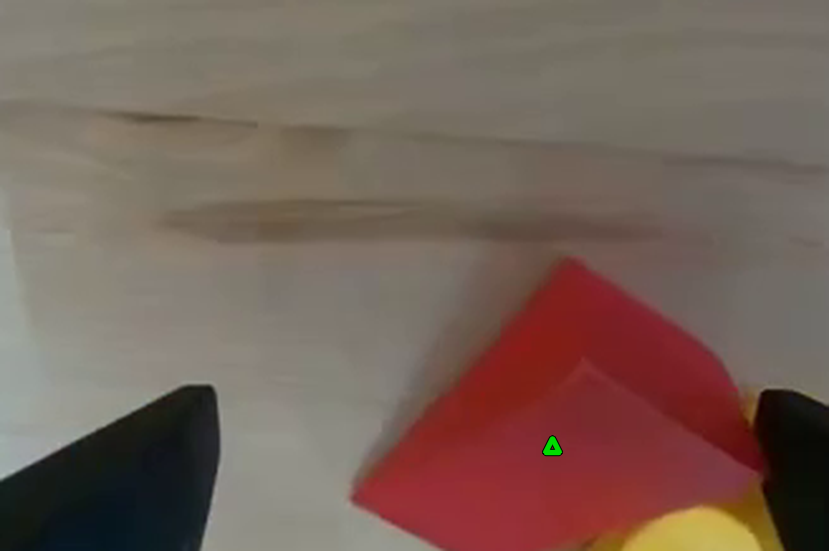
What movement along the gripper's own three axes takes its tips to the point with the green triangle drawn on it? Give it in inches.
Right by 0.3 in, down by 0.2 in, back by 0.0 in

